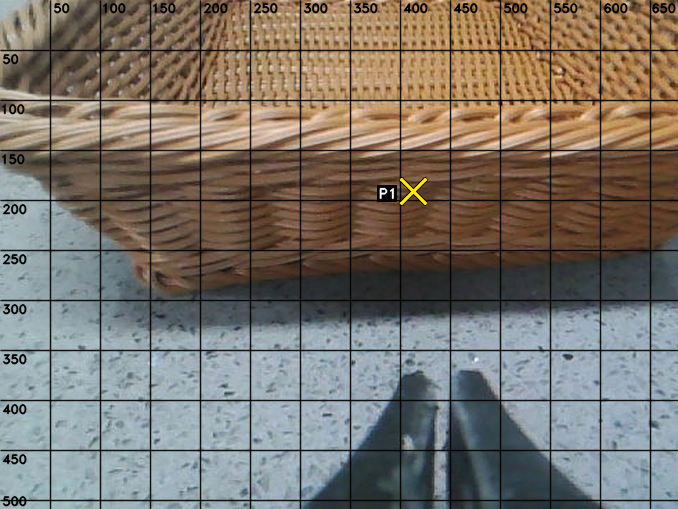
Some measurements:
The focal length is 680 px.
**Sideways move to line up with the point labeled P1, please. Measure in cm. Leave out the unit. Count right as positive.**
-0.5

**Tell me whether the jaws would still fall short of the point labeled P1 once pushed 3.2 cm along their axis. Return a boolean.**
true

